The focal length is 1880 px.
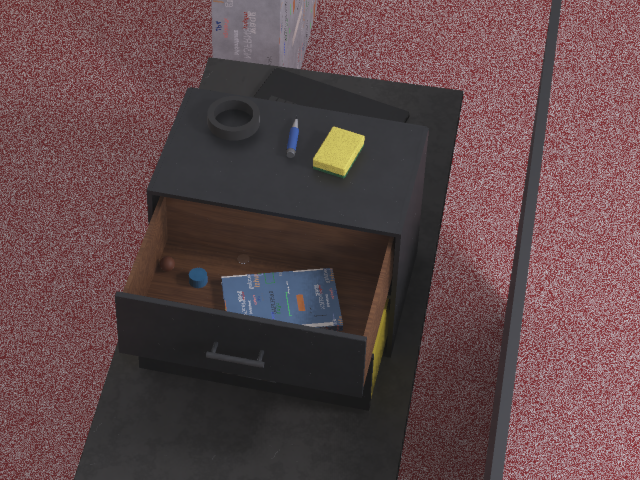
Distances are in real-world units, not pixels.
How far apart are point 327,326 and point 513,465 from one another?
1095 millimetres

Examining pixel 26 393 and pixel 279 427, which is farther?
pixel 26 393

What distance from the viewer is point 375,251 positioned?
3536 mm

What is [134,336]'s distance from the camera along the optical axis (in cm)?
339.4

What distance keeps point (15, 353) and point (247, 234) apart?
122.2 cm

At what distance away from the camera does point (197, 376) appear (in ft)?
11.853

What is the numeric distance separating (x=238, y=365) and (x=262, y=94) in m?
0.968

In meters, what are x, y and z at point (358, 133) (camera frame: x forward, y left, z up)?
(3.615, -0.074, 0.205)

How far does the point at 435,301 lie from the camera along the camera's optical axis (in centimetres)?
475.6

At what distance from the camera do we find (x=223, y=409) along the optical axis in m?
3.582

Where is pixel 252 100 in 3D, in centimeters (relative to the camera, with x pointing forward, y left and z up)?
(367.1, 13.2, 27.2)

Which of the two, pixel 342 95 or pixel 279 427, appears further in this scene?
pixel 342 95

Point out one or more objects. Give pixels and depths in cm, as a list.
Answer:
- sponge [338,152]: 353.9 cm
- cap [198,278]: 354.0 cm

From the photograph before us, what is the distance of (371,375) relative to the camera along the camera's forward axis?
3499 millimetres

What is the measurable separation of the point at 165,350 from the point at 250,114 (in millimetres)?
522

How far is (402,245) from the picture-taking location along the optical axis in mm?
3501

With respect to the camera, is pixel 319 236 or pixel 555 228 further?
pixel 555 228

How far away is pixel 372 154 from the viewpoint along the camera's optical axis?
11.730 ft
